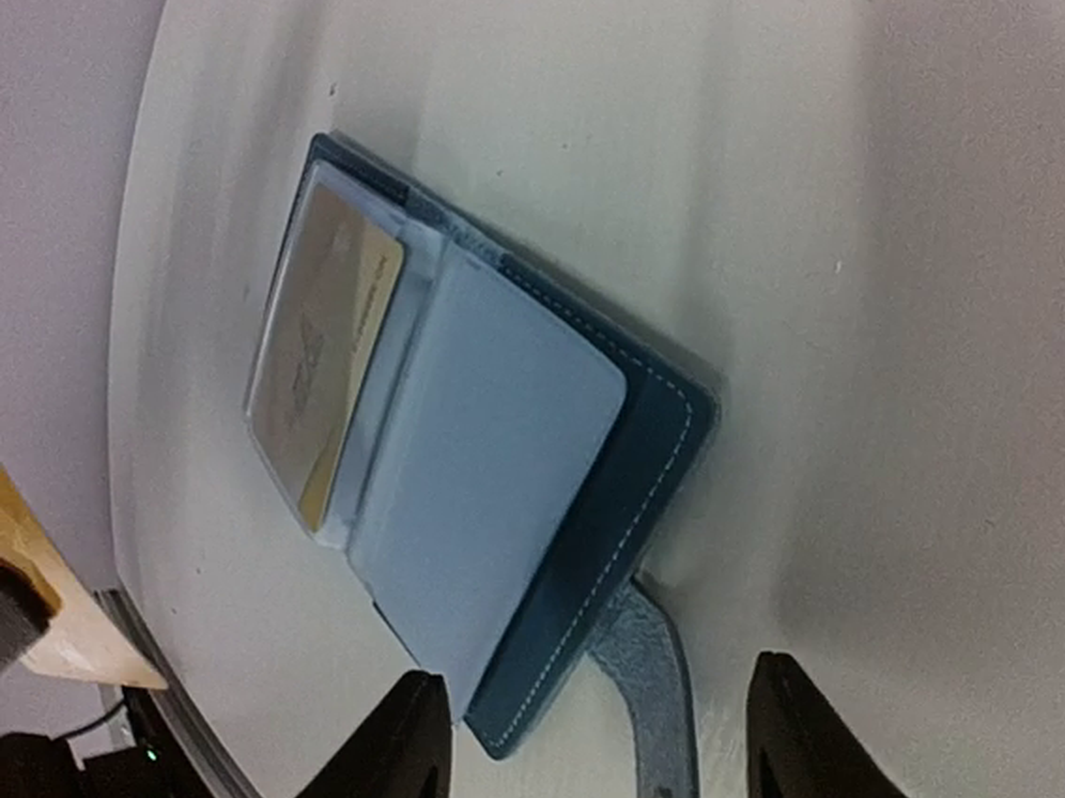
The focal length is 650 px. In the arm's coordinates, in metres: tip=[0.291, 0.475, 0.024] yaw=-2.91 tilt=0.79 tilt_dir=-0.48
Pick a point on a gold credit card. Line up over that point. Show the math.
Gold credit card: pixel (340, 276)
Where the gripper would land: (665, 651)
Offset right in the picture ≈ -0.088 m
Offset up in the picture ≈ 0.079 m
Picture right, in the arm's axes = (cos(yaw), sin(yaw)) = (cos(-2.91), sin(-2.91)) = (-0.973, -0.230)
Picture up, in the arm's axes = (-sin(yaw), cos(yaw)) = (0.230, -0.973)
Move = offset right × picture right + offset up × picture up = -0.088 × (-0.973, -0.230) + 0.079 × (0.230, -0.973) = (0.104, -0.057) m
Goal = tip + move = (0.291, 0.475) + (0.104, -0.057) = (0.395, 0.418) m
Length of the move = √(0.104² + (-0.057)²) = 0.119 m
Lined up before moving (within 0.02 m)? 0.119 ≥ 0.02, so no
